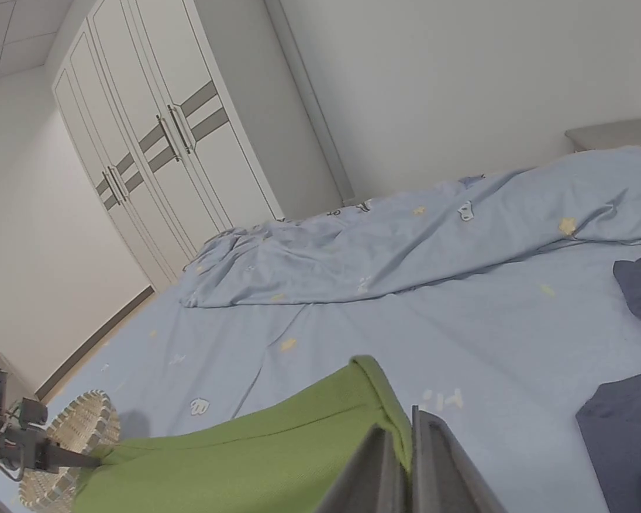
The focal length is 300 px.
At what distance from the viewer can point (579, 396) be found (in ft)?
0.676

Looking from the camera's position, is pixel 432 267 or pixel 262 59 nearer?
pixel 432 267

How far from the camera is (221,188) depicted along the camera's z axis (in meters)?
1.395

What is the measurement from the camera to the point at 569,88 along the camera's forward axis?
90.7 centimetres

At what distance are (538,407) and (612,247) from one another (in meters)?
0.320

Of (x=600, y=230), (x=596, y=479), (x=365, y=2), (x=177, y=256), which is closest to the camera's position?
(x=596, y=479)

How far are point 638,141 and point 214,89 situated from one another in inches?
62.08

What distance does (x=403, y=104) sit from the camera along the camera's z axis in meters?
1.311

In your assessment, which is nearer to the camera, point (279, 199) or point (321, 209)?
point (279, 199)

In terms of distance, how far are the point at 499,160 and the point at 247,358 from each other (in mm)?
1338

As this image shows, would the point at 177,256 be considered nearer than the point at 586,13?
No

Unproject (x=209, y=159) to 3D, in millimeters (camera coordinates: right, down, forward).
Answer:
(-511, -425, 1339)

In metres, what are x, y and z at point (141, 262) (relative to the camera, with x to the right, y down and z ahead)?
(-1.325, 0.040, 2.150)

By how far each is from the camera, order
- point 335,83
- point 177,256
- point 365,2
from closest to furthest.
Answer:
point 365,2 < point 335,83 < point 177,256

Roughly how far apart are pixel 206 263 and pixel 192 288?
0.133 meters

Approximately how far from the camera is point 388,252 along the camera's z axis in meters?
0.559

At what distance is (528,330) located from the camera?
0.309 meters

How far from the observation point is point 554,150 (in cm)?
106.4

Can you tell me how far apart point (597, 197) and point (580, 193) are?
0.032 metres

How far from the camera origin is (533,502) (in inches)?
6.24

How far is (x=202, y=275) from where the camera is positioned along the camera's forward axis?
1006 mm

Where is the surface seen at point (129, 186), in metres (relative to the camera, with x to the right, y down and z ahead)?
(-1.175, -0.416, 1.741)

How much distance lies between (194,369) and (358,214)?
57.7cm
